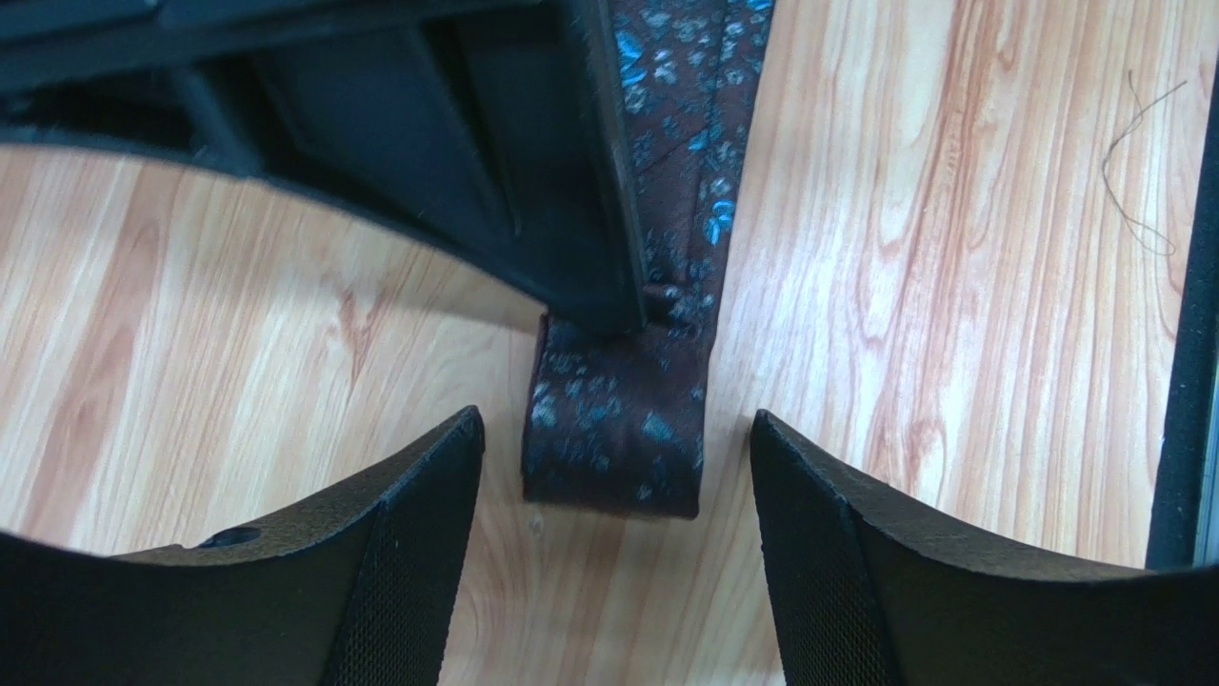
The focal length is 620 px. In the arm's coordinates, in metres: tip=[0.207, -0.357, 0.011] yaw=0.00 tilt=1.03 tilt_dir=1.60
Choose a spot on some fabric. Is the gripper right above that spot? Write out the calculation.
Fabric: pixel (611, 455)
Going straight down, the gripper lands at: (614, 427)
Gap right in the picture ≈ 0.000 m
Gap up in the picture ≈ -0.006 m
Picture right, in the arm's axes = (cos(yaw), sin(yaw)) = (cos(0.00), sin(0.00)) = (1.000, 0.000)
Picture up, in the arm's axes = (-sin(yaw), cos(yaw)) = (0.000, 1.000)
Move = gap right × picture right + gap up × picture up = 0.000 × (1.000, 0.000) + (-0.006) × (0.000, 1.000) = (0.000, -0.006) m
New position = tip + move = (0.207, -0.357) + (0.000, -0.006) = (0.207, -0.363) m
Distance to move = √(0.000² + (-0.006)²) = 0.006 m
Lined up (within 0.02 m)? 0.006 < 0.02, so yes
